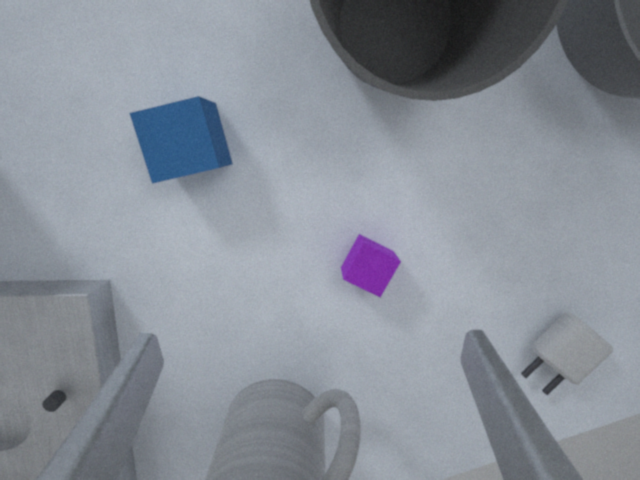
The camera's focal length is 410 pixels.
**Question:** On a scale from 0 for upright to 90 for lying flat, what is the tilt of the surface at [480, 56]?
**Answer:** 10°

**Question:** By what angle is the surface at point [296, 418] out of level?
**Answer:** 90°

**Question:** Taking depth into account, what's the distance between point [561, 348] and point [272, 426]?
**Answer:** 17.4 cm

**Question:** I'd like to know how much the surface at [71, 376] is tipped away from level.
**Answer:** 0°

